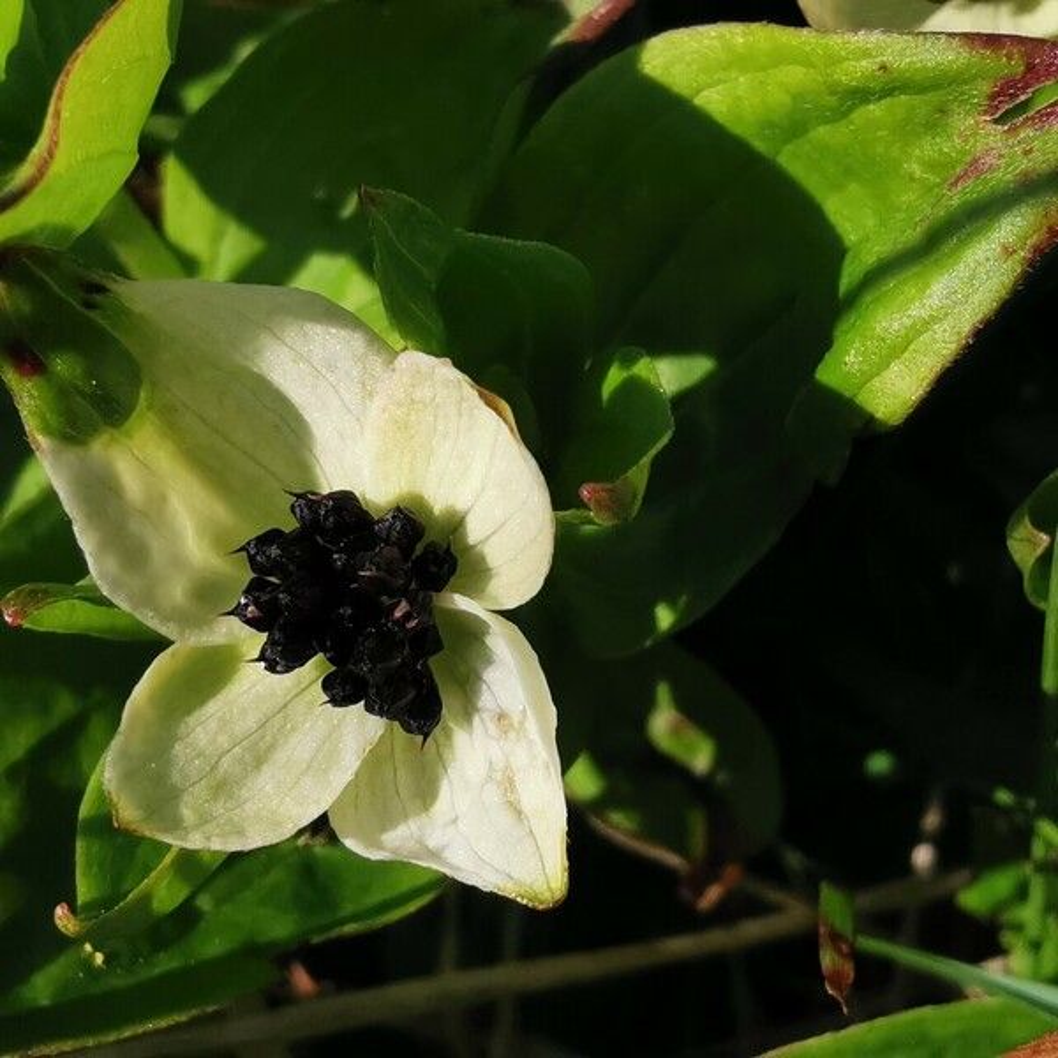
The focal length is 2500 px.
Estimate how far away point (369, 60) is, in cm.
9.4
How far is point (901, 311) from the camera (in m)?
0.09
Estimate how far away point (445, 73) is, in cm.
9.3
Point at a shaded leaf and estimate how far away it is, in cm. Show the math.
Position in the image: (667, 759)
Edge pixels: (549, 651), (757, 850)
Size in the image = √((757 − 549)² + (850 − 651)²) = 288 px
Physical size ≈ 1.1 cm
Distance = focal length × physical size / size in the image = 2500 × 1.1 / 288 = 9.5 cm
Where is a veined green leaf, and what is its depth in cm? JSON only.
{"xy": [485, 307], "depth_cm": 8.7}
